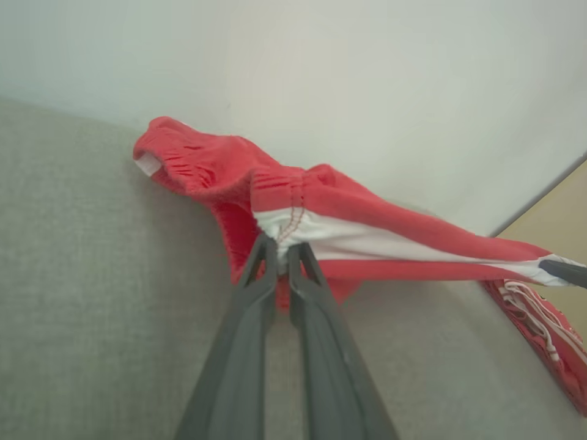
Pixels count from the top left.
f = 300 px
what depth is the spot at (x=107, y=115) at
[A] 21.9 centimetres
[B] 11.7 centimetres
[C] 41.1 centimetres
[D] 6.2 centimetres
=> [C] 41.1 centimetres
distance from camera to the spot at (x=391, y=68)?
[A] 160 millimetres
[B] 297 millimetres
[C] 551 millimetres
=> [C] 551 millimetres
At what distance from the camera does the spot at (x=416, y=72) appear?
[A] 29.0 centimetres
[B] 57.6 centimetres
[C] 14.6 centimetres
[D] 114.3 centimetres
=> [B] 57.6 centimetres
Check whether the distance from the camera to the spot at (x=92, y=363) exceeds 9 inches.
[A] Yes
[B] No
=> [B] No
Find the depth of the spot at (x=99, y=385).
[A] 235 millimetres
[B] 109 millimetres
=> [B] 109 millimetres
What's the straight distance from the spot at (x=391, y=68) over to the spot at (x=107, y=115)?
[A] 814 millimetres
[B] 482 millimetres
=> [B] 482 millimetres
